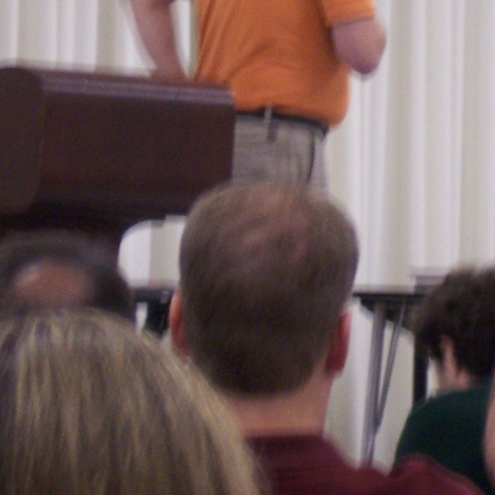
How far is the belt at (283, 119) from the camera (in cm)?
1260.0
